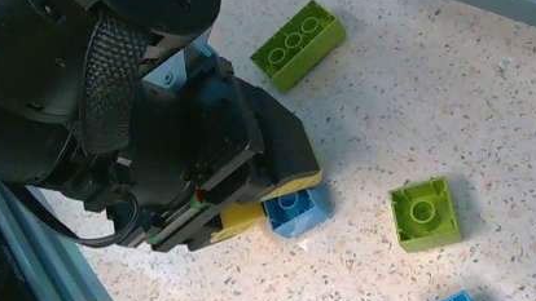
Counting items across the picture from one side, which side, right or left, should you count from for the long green brick near (298,44) to be counted before the green square brick near (425,215)? Answer: left
Which border of the image, left or right, is nearer to the green square brick near (425,215)? Answer: right
